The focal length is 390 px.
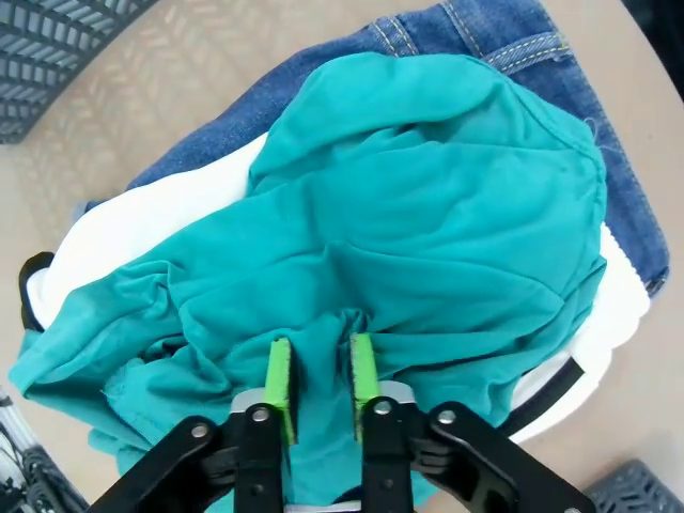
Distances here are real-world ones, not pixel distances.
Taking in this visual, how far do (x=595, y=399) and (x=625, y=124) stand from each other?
171 mm

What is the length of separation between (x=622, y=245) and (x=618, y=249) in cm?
2.4

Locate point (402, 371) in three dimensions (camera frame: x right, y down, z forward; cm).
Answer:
(2.2, 3.9, 13.9)

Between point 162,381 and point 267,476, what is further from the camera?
point 162,381

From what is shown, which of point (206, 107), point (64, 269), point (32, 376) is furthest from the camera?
point (206, 107)

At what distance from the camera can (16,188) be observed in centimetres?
22.1

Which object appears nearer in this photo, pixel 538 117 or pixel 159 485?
pixel 159 485

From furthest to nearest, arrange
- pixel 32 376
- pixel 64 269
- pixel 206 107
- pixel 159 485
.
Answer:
pixel 206 107, pixel 64 269, pixel 32 376, pixel 159 485

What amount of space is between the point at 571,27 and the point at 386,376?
217 millimetres

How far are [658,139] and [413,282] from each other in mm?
194

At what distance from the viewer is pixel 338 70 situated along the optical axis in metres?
0.13

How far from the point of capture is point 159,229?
153 millimetres

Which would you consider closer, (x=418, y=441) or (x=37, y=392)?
(x=418, y=441)

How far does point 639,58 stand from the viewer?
0.16 meters

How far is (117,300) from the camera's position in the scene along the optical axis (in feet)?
0.47

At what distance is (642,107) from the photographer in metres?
0.17

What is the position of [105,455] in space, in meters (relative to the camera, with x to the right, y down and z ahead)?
(-0.198, 0.158, 0.254)

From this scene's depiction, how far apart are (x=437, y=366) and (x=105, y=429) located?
14.4 cm

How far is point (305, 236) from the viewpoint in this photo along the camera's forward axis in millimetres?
144

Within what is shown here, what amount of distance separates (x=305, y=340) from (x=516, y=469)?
88 mm

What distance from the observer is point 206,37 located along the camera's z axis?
0.19m

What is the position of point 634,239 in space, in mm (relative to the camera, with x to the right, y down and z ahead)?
(136, -12, 145)

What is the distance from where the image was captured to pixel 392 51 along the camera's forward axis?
15.1 cm
